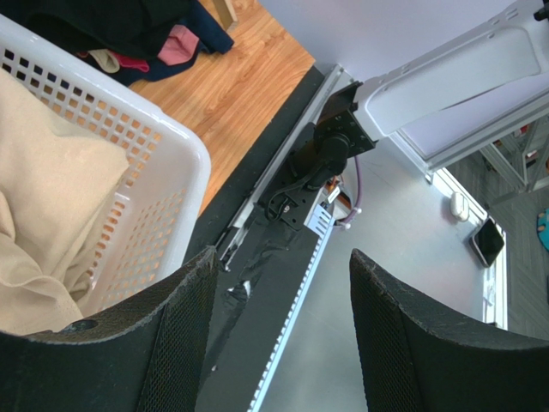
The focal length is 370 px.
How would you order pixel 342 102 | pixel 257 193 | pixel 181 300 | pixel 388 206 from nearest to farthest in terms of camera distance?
pixel 181 300, pixel 342 102, pixel 257 193, pixel 388 206

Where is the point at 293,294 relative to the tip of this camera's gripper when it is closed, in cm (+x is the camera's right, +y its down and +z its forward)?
(2.1, 9.3, 31.8)

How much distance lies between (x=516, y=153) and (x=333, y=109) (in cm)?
312.6

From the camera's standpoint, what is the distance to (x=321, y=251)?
1.714 ft

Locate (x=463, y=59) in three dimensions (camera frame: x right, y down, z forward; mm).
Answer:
(181, -140, 347)

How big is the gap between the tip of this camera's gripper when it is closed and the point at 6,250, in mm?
193

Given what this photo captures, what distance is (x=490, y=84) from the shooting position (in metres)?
0.353

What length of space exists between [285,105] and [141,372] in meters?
0.588

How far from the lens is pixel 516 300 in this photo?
2.575 m

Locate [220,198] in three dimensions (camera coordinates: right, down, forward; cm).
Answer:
(-7.0, -0.9, 48.2)

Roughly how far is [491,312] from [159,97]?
72.2 centimetres

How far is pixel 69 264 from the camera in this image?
11.76 inches

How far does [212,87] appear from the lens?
0.534 metres

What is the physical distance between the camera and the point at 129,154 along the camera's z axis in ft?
1.168

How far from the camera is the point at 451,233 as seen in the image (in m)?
0.751

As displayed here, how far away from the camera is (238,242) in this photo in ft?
1.492

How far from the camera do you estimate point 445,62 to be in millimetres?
357

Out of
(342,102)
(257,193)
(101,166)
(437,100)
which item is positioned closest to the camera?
(101,166)

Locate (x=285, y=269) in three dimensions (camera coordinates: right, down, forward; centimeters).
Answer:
(1.4, 8.1, 47.5)

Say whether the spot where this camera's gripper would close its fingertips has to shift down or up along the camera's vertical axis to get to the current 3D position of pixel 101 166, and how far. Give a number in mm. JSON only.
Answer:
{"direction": "up", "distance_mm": 51}

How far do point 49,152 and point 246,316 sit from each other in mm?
257

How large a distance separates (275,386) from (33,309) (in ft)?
0.872

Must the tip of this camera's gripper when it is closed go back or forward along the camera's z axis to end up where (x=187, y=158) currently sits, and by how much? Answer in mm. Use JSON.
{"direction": "forward", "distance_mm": 192}

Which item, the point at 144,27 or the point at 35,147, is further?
the point at 144,27

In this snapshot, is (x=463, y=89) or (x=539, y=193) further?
(x=539, y=193)

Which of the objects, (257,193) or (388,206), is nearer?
(257,193)

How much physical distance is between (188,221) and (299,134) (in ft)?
1.118
